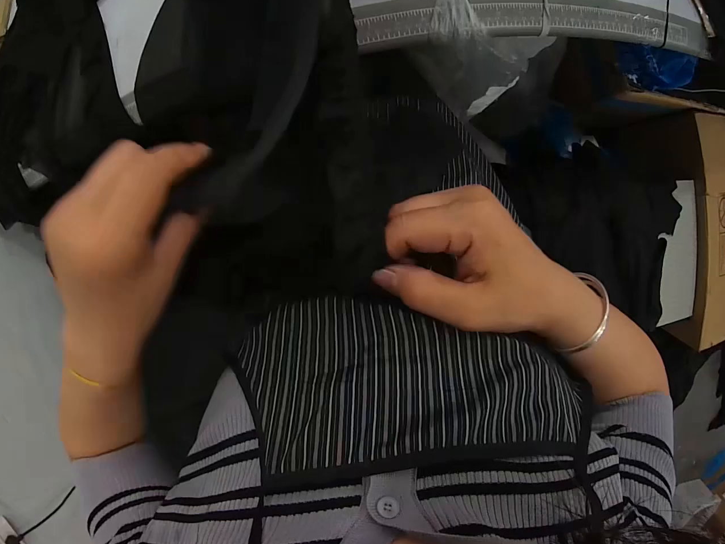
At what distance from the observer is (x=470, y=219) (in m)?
0.179

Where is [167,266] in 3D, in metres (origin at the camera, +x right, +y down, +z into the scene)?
(-0.103, -0.003, 0.167)

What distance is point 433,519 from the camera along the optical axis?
14.4 cm

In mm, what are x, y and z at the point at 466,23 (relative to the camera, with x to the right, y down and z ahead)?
(110, -230, 262)

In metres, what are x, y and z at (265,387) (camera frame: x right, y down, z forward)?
(-0.061, 0.076, 0.213)

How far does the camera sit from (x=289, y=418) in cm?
19.1

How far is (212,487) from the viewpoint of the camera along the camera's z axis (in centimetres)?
18.4

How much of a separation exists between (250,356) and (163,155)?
0.152 m

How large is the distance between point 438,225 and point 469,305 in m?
0.047

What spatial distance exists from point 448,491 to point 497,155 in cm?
78.3

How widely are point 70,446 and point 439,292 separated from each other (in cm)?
34.5

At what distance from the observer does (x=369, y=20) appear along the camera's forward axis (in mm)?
266

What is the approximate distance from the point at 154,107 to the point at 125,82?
0.054 meters

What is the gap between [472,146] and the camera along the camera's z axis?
440mm

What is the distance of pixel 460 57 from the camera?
12.20 inches

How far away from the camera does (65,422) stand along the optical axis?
0.206 m

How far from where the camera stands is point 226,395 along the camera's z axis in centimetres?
23.2
